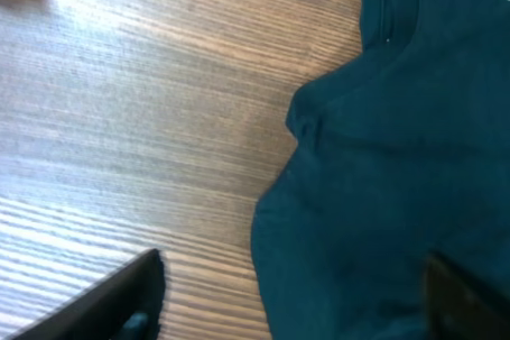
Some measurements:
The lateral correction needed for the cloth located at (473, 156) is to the right.
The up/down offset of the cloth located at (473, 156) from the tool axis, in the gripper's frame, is 5.5 cm down.
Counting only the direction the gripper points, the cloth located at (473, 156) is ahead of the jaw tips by 15.9 cm.
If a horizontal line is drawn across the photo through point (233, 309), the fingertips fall above it.
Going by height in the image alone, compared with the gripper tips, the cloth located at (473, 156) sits higher.
